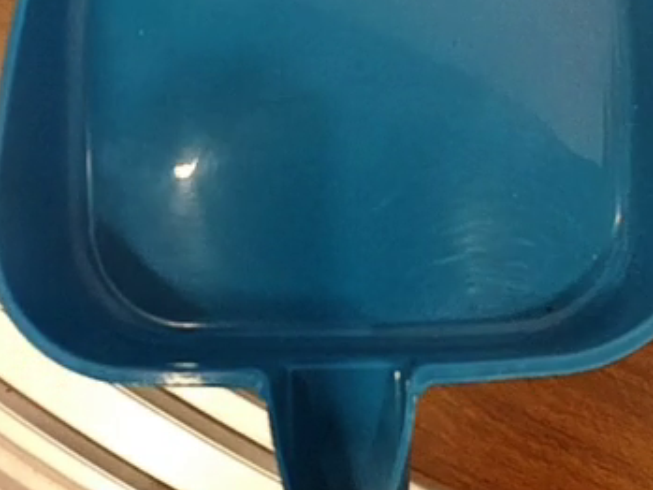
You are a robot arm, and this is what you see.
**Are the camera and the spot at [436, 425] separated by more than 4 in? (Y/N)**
Y.

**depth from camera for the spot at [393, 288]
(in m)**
Depth: 0.104 m.

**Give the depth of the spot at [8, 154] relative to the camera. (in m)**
Looks like 0.093 m.

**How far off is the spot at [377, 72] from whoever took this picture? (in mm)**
It's roughly 108 mm from the lens.

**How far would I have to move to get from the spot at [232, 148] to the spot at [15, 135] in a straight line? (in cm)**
It comes to 3.7 cm.

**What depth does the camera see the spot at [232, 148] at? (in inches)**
Roughly 4.2 in.

